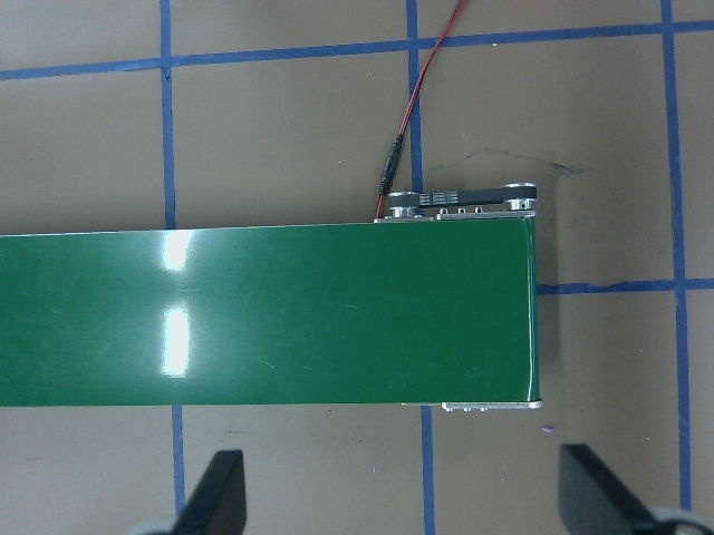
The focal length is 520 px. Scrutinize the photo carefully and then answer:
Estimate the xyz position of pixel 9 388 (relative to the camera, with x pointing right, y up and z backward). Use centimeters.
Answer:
(-30.4, -10.5, -44.4)

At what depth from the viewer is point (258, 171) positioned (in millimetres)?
500

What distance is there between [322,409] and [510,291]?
0.212 meters

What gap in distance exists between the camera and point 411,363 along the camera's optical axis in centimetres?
42.5

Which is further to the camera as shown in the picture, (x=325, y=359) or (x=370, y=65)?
(x=370, y=65)

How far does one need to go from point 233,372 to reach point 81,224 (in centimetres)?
22.8

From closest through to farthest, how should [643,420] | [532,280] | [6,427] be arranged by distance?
[532,280] → [643,420] → [6,427]

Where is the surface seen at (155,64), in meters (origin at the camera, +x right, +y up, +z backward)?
(-0.202, 0.199, -0.506)

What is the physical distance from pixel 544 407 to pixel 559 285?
11.5cm

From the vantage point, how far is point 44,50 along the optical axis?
0.513 meters

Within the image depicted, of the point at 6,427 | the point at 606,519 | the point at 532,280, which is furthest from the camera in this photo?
the point at 6,427

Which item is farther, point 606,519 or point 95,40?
point 95,40

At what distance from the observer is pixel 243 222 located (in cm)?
50.1

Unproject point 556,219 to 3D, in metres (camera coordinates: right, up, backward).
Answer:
(0.182, 0.045, -0.483)

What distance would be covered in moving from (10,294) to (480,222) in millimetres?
405

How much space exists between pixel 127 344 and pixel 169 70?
0.878 ft

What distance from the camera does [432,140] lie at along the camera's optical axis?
0.490 meters

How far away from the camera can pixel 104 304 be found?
1.446 ft

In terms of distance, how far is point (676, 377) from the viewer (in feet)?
1.569

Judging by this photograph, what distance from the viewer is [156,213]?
50.7 centimetres

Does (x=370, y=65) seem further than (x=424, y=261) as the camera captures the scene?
Yes

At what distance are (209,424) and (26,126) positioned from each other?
0.350 metres

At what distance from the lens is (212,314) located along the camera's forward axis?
0.436 m
